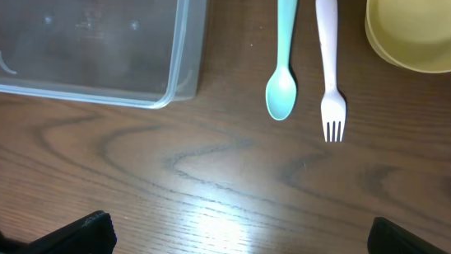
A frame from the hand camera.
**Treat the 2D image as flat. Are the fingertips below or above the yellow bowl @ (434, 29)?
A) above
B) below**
B)

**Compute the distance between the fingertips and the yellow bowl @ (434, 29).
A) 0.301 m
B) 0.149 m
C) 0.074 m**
A)

